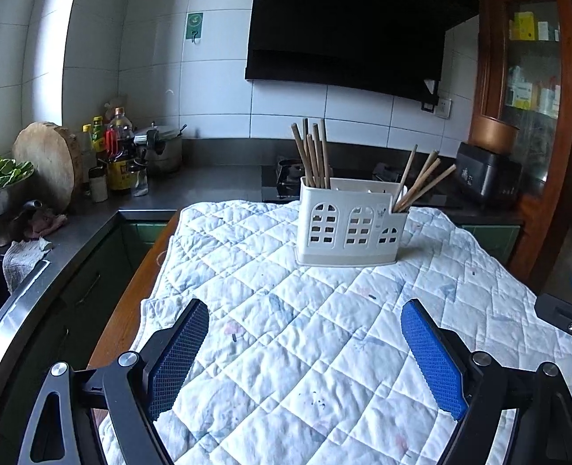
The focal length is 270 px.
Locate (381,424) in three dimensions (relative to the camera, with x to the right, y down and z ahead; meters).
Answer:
(0.094, 0.198, 0.216)

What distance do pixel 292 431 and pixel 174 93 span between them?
125.6 centimetres

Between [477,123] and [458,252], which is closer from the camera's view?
[458,252]

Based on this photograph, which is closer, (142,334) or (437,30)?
(142,334)

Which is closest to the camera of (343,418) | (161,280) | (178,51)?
(343,418)

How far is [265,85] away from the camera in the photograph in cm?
106.4

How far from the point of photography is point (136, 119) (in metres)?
1.060

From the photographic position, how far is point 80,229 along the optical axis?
585mm

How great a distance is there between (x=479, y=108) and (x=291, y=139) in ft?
3.452

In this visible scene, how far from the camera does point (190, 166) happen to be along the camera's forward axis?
114.0 cm

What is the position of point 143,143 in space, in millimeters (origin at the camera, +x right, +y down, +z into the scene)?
(-500, -305, 821)

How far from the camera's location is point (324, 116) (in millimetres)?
1147

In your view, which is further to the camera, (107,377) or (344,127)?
(344,127)

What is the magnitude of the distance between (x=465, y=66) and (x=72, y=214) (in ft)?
6.114

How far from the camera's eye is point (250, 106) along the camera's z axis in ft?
3.614

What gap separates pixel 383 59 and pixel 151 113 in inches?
41.87

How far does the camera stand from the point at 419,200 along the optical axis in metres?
0.895

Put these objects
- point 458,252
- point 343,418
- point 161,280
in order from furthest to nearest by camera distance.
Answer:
point 458,252 > point 161,280 > point 343,418

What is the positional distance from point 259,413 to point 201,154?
1.112 m

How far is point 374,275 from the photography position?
1.499 feet

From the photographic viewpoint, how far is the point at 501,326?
32.4cm

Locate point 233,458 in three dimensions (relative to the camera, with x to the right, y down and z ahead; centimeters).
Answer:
(-5.3, 20.8, 18.5)

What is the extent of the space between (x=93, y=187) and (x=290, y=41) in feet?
2.988
